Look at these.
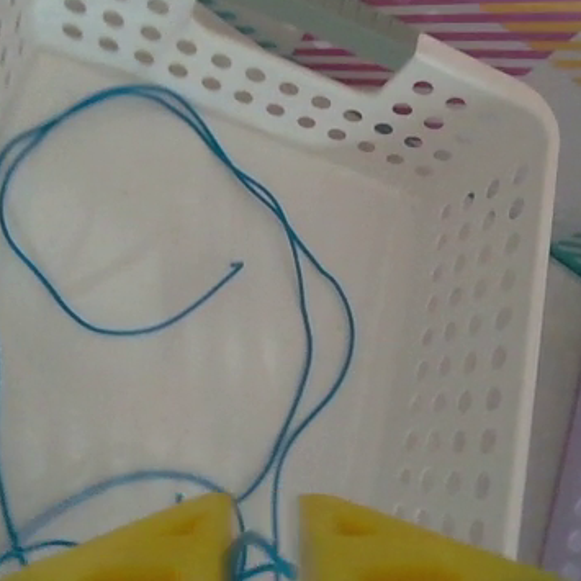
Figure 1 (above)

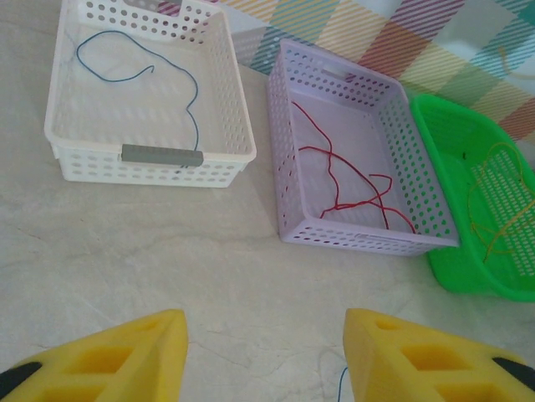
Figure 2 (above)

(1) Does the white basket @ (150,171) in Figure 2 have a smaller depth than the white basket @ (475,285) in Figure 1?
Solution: no
